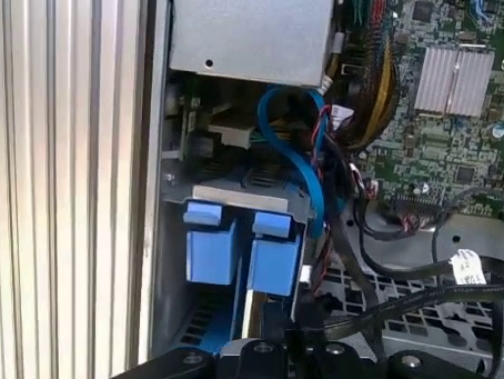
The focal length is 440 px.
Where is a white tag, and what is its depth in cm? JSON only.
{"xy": [466, 263], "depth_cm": 21.8}
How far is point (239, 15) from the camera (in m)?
0.17
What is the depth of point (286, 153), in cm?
24.7
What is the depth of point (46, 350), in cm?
43.8
